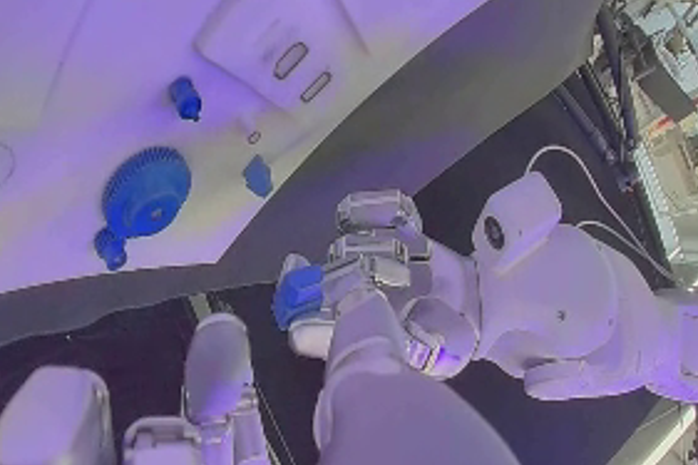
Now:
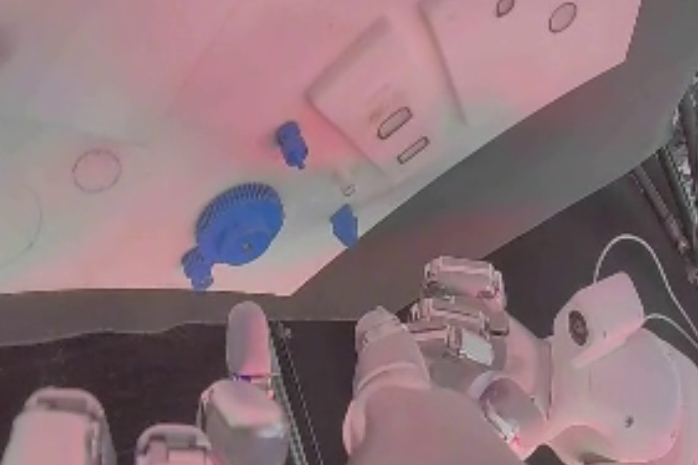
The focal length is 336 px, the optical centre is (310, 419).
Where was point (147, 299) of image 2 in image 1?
[66, 292]
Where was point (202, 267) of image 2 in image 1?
[114, 245]
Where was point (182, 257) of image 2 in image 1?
[93, 239]
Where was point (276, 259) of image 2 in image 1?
[191, 224]
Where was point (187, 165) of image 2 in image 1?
[82, 141]
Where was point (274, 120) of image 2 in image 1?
[165, 78]
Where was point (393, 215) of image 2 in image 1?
[308, 160]
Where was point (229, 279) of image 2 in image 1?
[145, 253]
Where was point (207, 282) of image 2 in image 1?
[121, 259]
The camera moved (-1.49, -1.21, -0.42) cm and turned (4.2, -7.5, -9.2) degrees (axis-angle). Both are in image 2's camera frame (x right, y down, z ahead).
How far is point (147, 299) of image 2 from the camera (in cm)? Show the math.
In image 1: (66, 292)
Lens distortion: too large to triangulate
Depth by eye ≈ 24.8 cm
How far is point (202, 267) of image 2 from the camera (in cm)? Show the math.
In image 1: (114, 245)
Lens distortion: too large to triangulate
Depth by eye ≈ 22.0 cm
